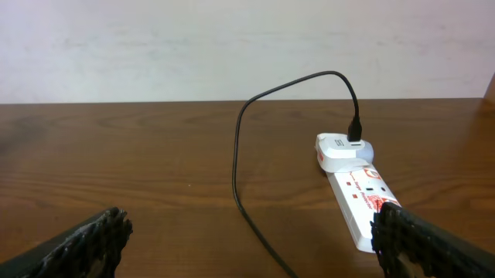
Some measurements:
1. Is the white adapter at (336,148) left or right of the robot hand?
Right.
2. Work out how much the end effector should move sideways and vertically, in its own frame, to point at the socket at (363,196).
The sideways and vertical offset from the gripper's axis to the socket at (363,196) is 5.4 in to the right and 4.4 in down.
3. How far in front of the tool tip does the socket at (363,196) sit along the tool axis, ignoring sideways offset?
That'd be 6.6 in.
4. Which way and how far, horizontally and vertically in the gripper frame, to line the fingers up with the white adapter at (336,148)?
The gripper should go 4.7 in to the right and 3.1 in down.
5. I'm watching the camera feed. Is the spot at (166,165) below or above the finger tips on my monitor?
The spot at (166,165) appears above the finger tips in the 2D image.
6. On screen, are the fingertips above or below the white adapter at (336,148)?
The fingertips appear below the white adapter at (336,148) in the image.
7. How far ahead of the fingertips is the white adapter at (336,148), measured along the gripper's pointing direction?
That'd be 8.9 in.
